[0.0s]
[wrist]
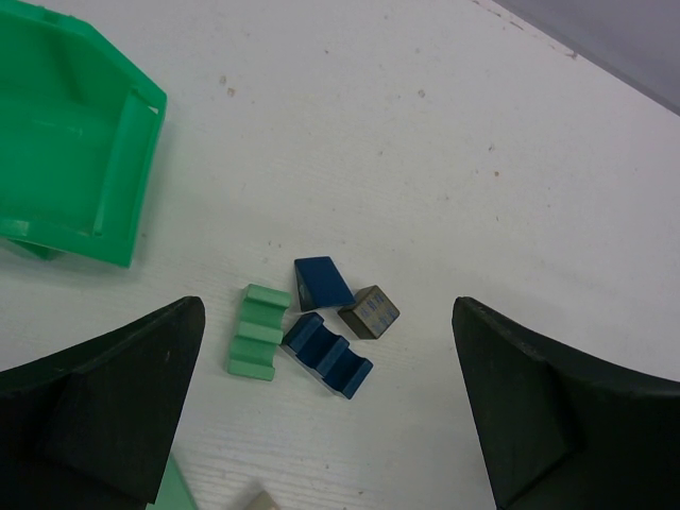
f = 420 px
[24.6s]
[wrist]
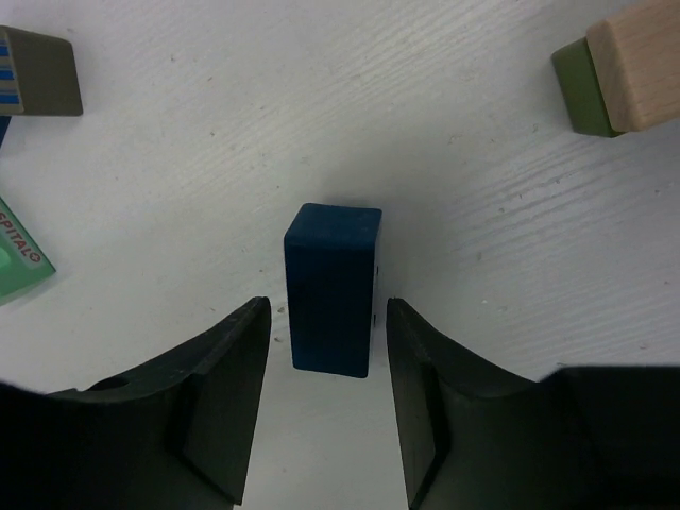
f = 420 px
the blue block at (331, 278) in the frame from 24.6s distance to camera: 14 centimetres.
